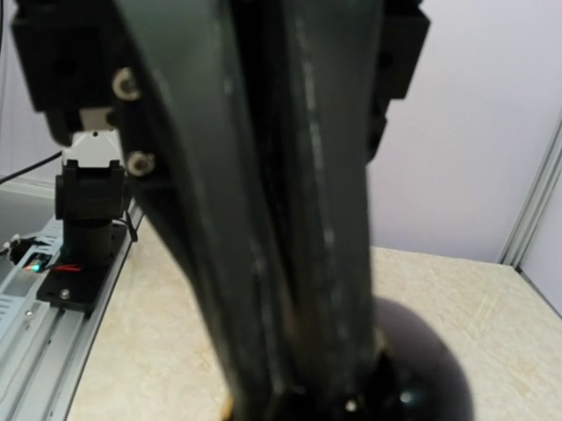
### Could you work out the distance between the point at (147,360) and the point at (412,254) in mm?
525 mm.

### Estimate how far from the lens the point at (188,310) is. Give it in mm.
521 mm.

### What's the distance from my viewpoint to the point at (412,254) in mm?
791 mm.

### Please identify which of the point at (147,360) and the point at (123,103) is nearest the camera.
The point at (123,103).

### quick q: the point at (471,98) under 1600 mm from the cam? Write 1 for yes and 0 for no.
1

